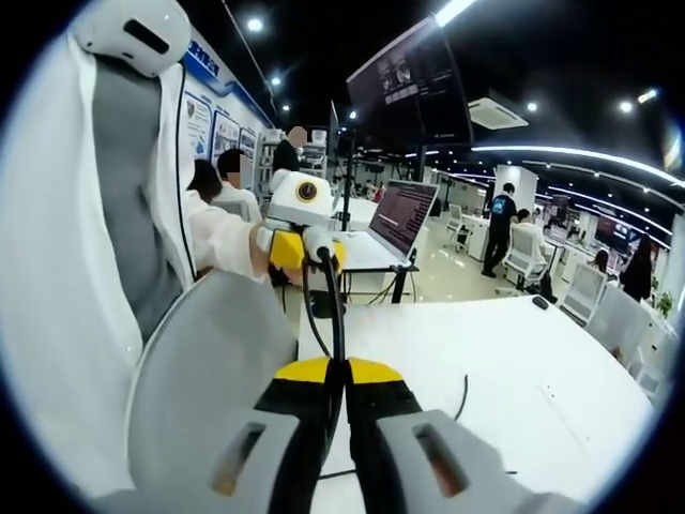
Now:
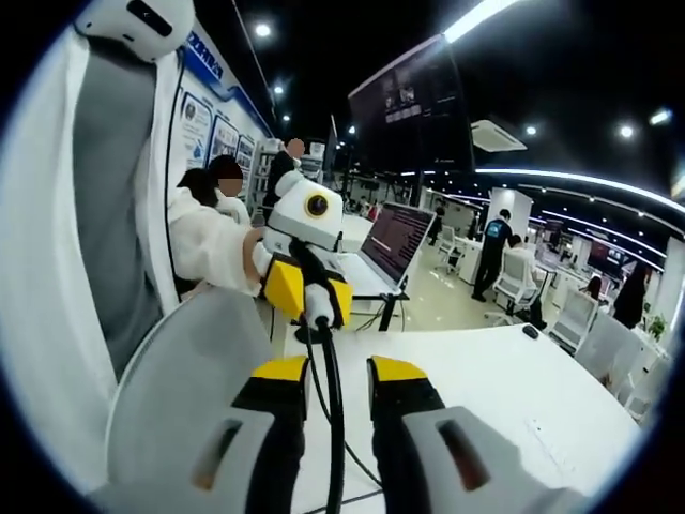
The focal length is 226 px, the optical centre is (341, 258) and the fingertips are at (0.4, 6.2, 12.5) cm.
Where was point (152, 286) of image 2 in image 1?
[172, 267]
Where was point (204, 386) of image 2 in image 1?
[223, 361]
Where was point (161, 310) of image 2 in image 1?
[181, 287]
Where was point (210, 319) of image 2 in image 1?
[225, 297]
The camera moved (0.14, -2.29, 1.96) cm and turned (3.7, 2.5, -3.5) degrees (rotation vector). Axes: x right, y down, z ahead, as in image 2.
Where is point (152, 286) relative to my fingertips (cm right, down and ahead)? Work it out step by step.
In image 1: (172, 267)
Lens distortion: too large to triangulate
Depth by eye ≈ 20.4 cm
Right of the camera ≈ -23.3 cm
Down from the camera ≈ 3.5 cm
Offset = (right, down, depth) - fingertips = (-23.3, 3.5, 20.4) - (0.4, 6.2, 12.5) = (-23.7, -2.7, 7.9) cm
Would the fingertips close on that exact spot? no
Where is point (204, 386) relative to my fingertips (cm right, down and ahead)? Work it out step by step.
In image 1: (223, 361)
Lens distortion: too large to triangulate
Depth by eye ≈ 22.5 cm
Right of the camera ≈ -18.3 cm
Down from the camera ≈ 17.1 cm
Offset = (right, down, depth) - fingertips = (-18.3, 17.1, 22.5) - (0.4, 6.2, 12.5) = (-18.7, 10.9, 10.0) cm
Would the fingertips close on that exact spot? no
